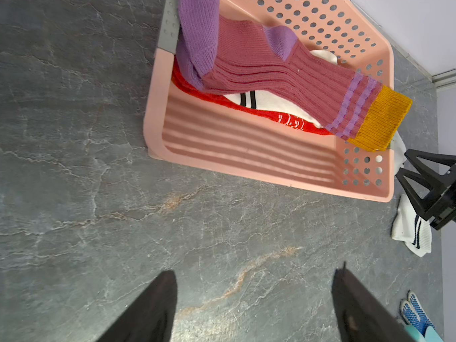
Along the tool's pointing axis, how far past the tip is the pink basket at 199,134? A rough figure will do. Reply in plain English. Along the tool axis, the pink basket at 199,134 sits beyond the tool tip by 16 centimeters.
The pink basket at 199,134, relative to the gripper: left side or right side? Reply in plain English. To bring the tool in line with the pink basket at 199,134, nudge it left.
